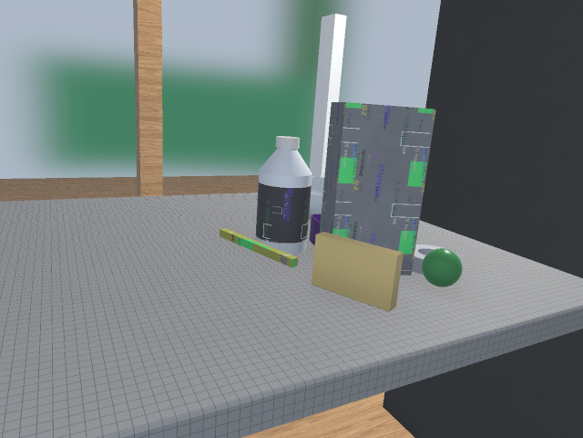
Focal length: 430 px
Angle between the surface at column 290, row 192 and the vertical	0 deg
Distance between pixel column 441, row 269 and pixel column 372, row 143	15.3 cm
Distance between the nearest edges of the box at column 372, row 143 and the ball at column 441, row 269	1.4 cm
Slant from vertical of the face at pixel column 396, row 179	0 deg
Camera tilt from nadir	75 deg
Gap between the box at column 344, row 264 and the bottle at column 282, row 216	8.8 cm
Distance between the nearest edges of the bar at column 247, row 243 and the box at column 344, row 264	4.6 cm
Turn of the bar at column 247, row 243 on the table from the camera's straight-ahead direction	46 deg
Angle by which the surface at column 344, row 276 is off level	90 deg
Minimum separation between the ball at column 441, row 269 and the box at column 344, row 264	6.9 cm
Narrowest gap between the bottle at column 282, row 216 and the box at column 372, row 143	2.2 cm
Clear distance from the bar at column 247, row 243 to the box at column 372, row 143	3.2 cm
